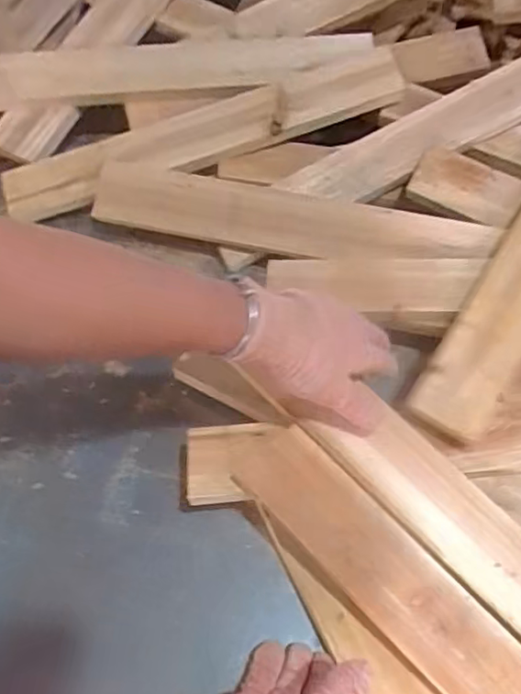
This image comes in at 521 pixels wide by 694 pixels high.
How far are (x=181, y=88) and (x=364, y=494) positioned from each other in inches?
22.93

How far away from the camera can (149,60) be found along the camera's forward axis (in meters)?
0.80

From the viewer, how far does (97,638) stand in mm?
484

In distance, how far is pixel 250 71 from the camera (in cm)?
78.5

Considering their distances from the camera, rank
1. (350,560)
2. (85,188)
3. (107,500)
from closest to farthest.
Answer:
(350,560), (107,500), (85,188)

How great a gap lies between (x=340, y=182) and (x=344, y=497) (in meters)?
0.42

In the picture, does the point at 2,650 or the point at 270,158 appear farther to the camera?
the point at 270,158

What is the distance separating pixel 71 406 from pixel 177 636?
0.26 m

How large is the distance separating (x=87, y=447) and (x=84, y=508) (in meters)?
0.06

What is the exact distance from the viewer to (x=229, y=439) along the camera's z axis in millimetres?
517

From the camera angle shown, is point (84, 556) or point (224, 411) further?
point (224, 411)

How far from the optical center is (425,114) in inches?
29.08

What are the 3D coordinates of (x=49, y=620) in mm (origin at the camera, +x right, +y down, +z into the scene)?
(-183, 239, 493)

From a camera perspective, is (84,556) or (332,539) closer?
(332,539)

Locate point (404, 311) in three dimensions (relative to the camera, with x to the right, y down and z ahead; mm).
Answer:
(147, -34, 582)

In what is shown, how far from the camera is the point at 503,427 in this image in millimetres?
514

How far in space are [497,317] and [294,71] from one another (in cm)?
44.4

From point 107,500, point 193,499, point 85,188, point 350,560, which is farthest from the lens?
point 85,188

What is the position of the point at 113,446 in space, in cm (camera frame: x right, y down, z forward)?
(-14.5, 10.1, 58.0)

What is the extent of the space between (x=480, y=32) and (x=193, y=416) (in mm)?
669

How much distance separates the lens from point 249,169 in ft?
2.50

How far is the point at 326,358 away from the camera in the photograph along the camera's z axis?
43.9 cm

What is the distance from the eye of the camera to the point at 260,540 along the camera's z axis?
51.1 centimetres
